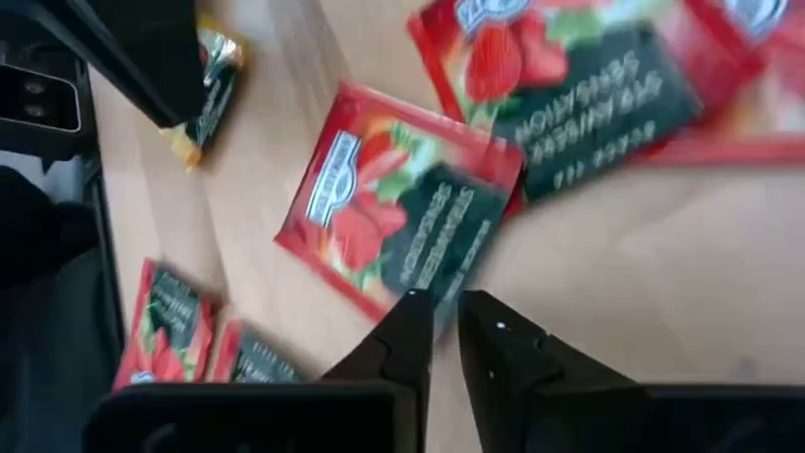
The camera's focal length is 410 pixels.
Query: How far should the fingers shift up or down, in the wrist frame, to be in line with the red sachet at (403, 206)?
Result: 16 millimeters up.
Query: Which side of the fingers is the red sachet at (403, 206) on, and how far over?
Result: 11 millimeters left.
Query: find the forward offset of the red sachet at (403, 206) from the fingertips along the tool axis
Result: About 31 millimeters.
